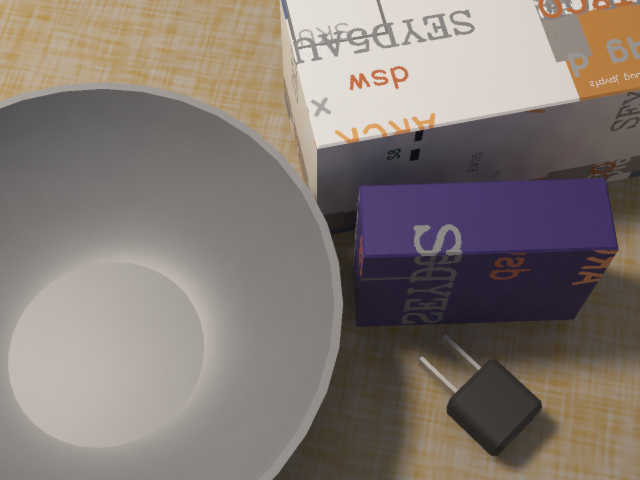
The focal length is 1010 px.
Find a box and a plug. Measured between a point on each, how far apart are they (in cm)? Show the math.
Box: pixel (480, 251), depth ≈ 33.6 cm
Plug: pixel (487, 401), depth ≈ 36.6 cm
Gap across the image ≈ 5.5 cm
Depth gap = 36.6 - 33.6 = 3.0 cm
Straight-line distance = sqrt(gap across the image^2 + depth gap^2) = sqrt(5.5^2 + 3.0^2) = 6.3 cm
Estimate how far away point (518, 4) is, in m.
0.373
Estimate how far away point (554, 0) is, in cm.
37.3
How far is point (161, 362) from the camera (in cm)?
38.5
